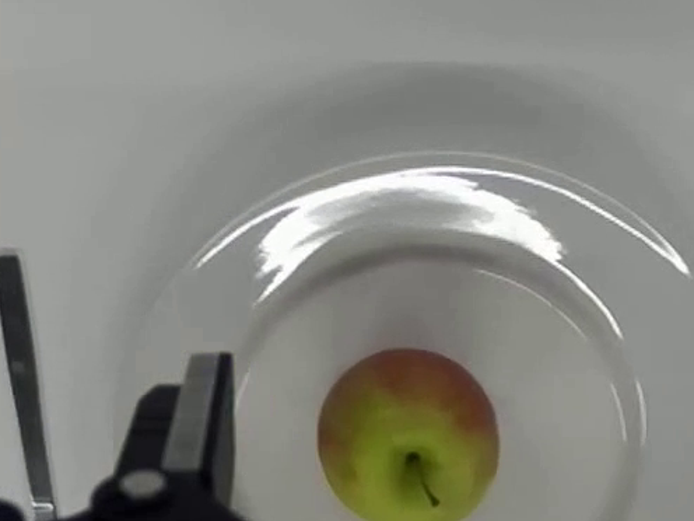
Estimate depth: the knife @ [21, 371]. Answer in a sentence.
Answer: In camera coordinates, the knife @ [21, 371] has a depth of 40.0 cm.
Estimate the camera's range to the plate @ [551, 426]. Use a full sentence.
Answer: The distance between the camera and the plate @ [551, 426] comes out to 40.2 cm.
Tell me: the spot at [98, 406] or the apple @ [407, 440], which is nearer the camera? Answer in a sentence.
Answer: Looking at the spot at [98, 406] and the apple @ [407, 440], what sits nearer the lens is the apple @ [407, 440].
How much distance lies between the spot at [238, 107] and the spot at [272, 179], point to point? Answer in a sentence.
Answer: The real-world distance between the spot at [238, 107] and the spot at [272, 179] is approximately 3.2 cm.
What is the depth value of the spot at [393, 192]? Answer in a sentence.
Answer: From the lens, the spot at [393, 192] is about 37.0 cm away.
